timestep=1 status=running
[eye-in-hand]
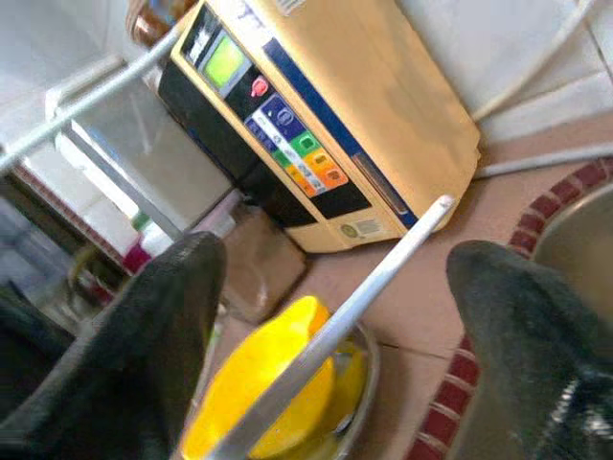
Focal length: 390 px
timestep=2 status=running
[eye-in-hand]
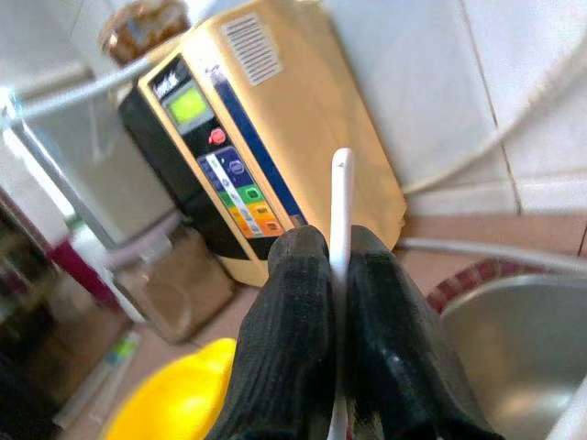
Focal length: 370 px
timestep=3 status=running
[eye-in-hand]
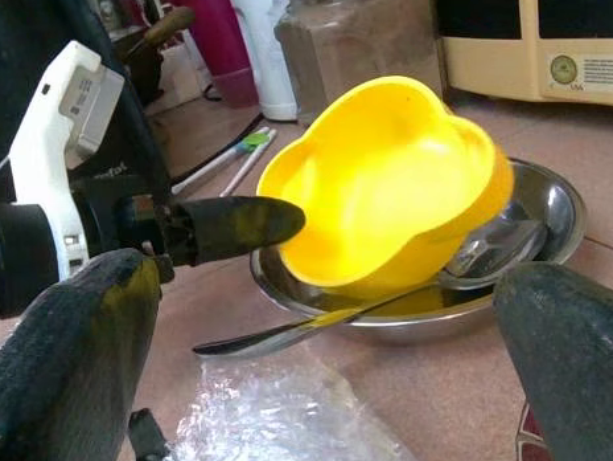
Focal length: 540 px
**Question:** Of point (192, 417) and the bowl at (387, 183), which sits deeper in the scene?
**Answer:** Looking at point (192, 417) and the bowl at (387, 183), the one further back is the bowl at (387, 183).

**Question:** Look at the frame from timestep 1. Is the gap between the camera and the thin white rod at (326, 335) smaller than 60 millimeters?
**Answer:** no

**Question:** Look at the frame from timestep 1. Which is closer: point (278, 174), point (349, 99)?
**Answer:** Depth-wise, of point (278, 174) and point (349, 99), the nearer is point (349, 99).

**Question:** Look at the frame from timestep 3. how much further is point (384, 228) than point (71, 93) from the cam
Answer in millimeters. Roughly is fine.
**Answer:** Point (384, 228) is farther from the camera than point (71, 93) by 55 millimeters.

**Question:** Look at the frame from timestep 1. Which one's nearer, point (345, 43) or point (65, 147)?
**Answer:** Checking point (345, 43) against point (65, 147), the one with less depth is point (345, 43).

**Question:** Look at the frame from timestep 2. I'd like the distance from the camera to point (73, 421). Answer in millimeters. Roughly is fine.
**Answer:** In camera coordinates, point (73, 421) has a depth of 436 millimeters.

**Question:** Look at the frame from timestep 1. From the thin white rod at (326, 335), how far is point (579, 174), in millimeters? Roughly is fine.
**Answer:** Going straight from the thin white rod at (326, 335) to point (579, 174) covers 284 millimeters.

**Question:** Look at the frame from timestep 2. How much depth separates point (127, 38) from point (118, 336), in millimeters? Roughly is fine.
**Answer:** Compared with point (127, 38), point (118, 336) is farther from the lens by 178 millimeters.

